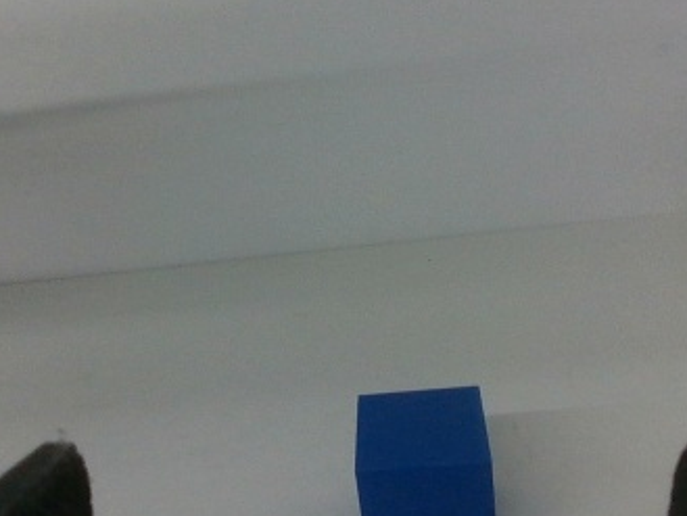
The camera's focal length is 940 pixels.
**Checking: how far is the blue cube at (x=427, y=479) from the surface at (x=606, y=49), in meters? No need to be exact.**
0.37 m.

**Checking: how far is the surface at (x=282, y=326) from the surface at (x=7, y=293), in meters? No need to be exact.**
0.22 m.

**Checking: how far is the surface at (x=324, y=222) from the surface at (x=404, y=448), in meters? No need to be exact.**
0.33 m.

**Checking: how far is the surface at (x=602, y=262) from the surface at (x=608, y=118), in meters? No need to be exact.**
0.10 m.

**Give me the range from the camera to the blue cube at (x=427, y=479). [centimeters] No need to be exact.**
34 cm.

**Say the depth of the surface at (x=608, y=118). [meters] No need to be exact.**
0.63 m.

